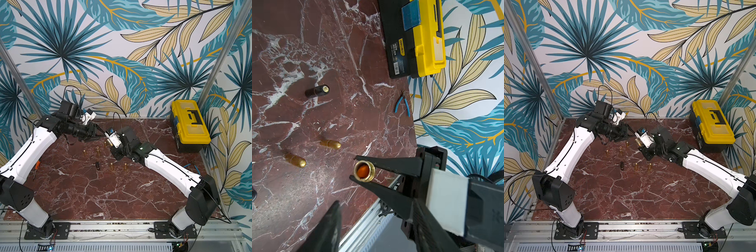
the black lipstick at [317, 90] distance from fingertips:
26.7 centimeters.
